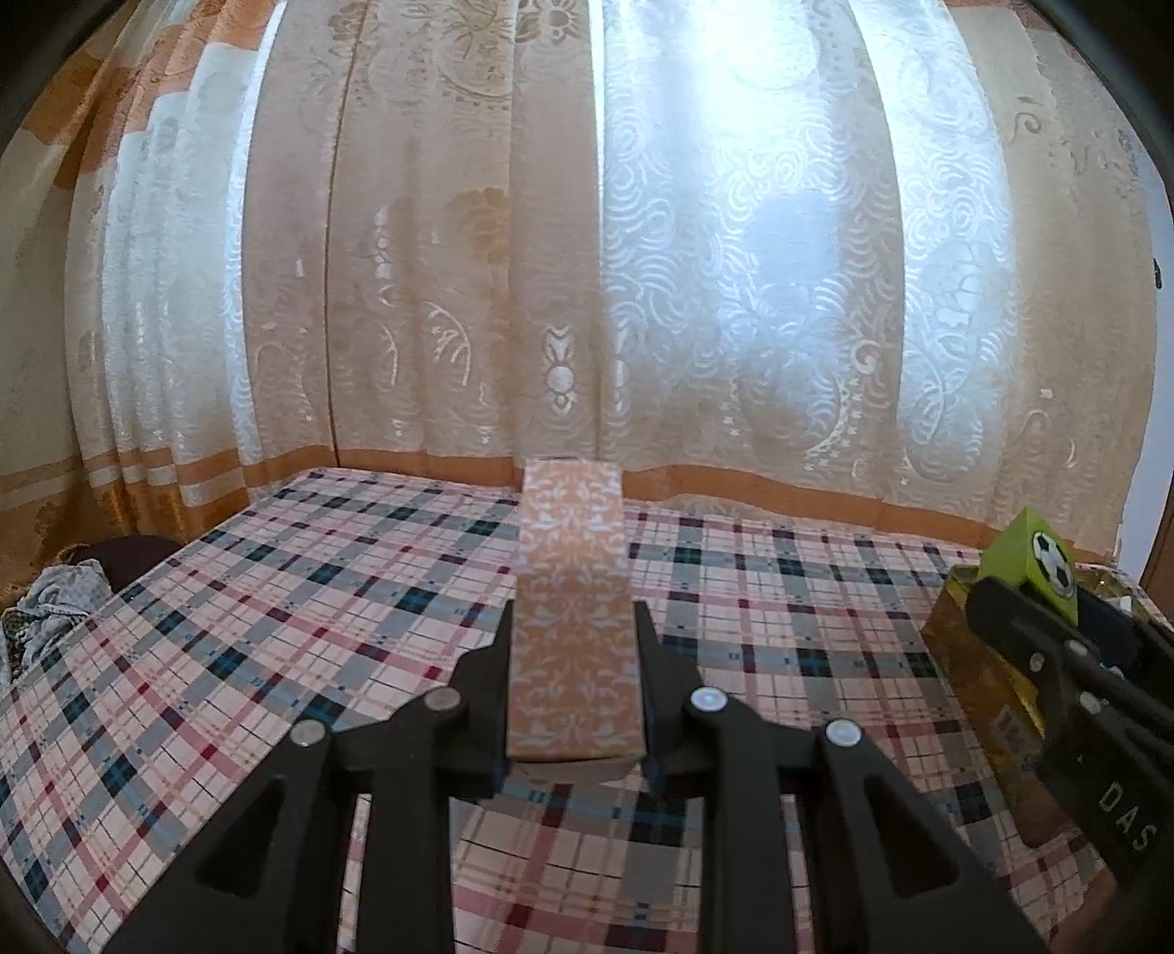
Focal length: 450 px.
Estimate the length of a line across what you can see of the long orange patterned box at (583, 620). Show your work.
True span ≈ 2.4 cm
Endpoints: (513, 620), (633, 620)
Span in the image = 633 - 513 = 120 px
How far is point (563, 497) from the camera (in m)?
0.111
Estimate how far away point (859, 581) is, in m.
0.302
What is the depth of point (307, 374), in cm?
43.1
